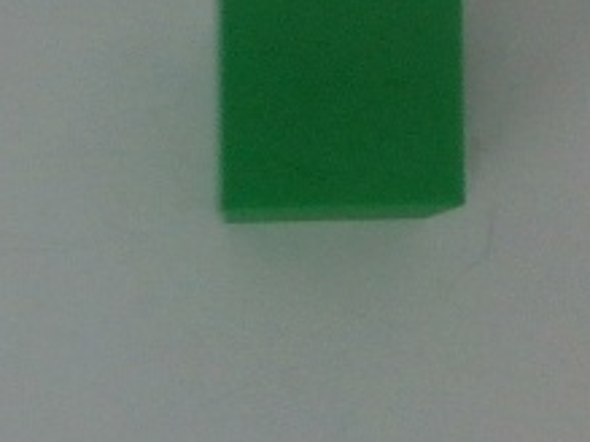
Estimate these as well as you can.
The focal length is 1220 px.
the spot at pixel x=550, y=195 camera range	0.291 m
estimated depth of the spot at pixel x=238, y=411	0.285 m
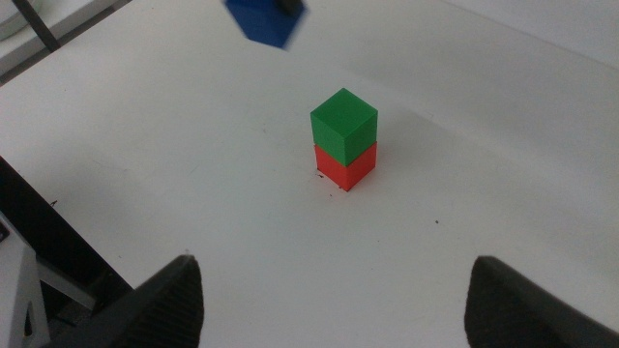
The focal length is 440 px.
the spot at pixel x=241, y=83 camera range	0.613 m
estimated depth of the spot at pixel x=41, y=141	0.590 m
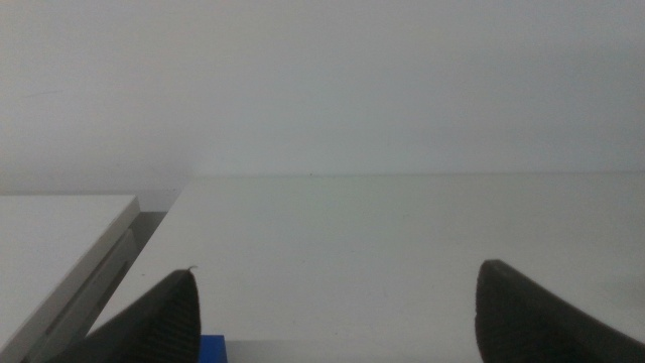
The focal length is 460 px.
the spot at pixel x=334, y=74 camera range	0.585 m
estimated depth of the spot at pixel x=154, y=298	0.098 m
